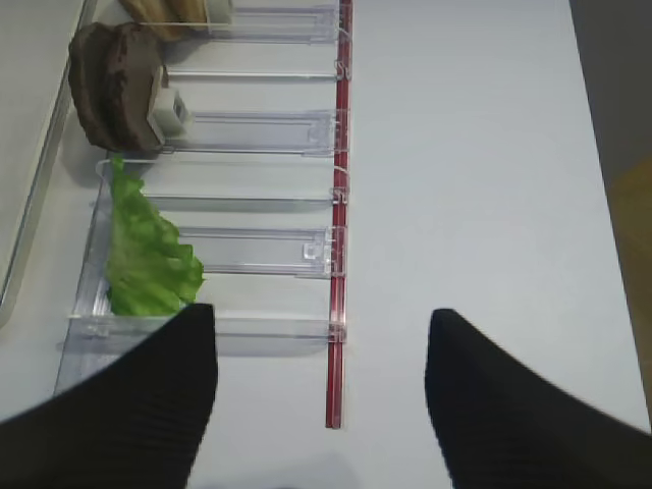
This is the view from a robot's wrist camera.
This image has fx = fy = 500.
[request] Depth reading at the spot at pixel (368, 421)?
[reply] 325 millimetres
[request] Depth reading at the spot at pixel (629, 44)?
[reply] 762 millimetres
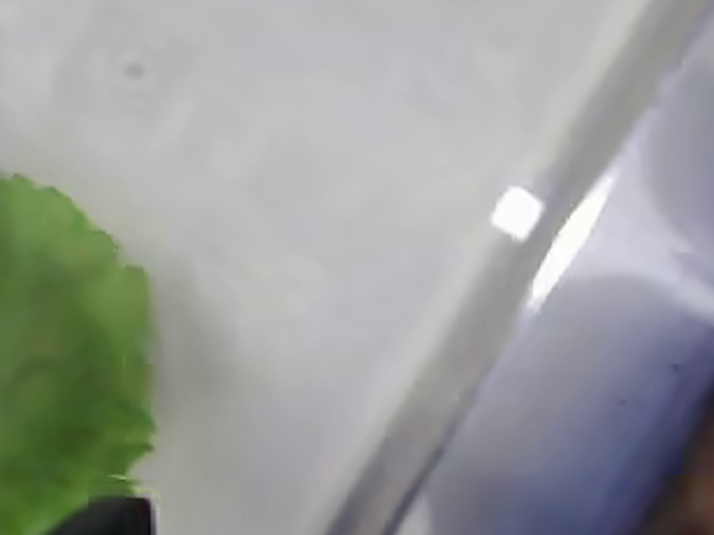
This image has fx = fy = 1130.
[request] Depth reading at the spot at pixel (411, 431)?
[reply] 310 millimetres
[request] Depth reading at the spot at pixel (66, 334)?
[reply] 291 millimetres
